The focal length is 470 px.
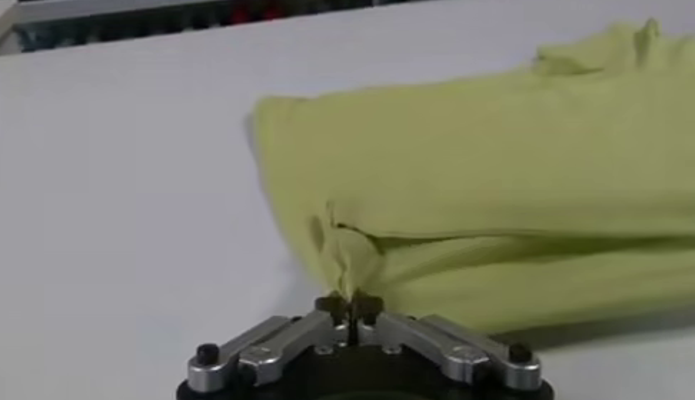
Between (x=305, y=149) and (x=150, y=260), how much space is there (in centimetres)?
13.7

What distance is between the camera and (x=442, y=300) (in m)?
0.26

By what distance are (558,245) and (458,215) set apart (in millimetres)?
57

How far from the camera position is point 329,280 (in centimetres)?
25.4

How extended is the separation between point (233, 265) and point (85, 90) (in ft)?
0.97

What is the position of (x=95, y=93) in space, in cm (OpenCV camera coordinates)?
(-24.8, -10.4, 44.4)

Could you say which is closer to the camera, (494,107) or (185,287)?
(185,287)

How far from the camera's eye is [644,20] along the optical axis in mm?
560

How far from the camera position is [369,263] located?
262 millimetres

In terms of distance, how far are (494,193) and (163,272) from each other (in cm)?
20.8

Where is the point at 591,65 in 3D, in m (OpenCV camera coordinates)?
(0.225, -0.125, 0.445)

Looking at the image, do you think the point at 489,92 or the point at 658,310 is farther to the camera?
the point at 489,92

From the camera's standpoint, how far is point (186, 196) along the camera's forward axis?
0.32 m

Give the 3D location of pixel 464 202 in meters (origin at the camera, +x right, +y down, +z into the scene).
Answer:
(0.072, 0.001, 0.297)

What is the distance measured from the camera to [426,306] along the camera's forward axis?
25.5 centimetres

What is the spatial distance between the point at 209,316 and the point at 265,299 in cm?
3.1

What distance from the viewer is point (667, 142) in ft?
1.13

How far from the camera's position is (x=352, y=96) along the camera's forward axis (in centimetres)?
41.3

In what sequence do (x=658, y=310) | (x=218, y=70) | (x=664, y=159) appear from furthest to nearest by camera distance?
(x=218, y=70), (x=664, y=159), (x=658, y=310)

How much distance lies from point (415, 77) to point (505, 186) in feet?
0.61

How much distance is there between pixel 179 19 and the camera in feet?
3.77

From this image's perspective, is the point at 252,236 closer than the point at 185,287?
No

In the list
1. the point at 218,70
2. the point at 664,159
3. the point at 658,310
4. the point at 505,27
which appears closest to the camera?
the point at 658,310
